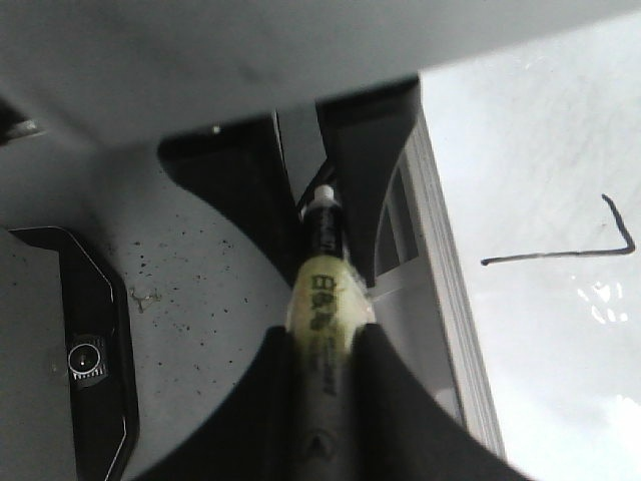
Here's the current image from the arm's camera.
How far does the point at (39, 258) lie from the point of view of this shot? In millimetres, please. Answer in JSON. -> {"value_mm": 737}
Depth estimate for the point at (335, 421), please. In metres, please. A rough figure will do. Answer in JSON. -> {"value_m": 0.09}
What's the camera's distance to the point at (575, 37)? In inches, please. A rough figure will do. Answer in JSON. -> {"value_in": 11}
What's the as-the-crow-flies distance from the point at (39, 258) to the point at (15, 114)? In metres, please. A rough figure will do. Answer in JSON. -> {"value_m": 0.59}
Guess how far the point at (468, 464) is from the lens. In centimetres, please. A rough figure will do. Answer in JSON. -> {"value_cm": 6}
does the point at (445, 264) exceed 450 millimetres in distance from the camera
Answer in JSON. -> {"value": false}
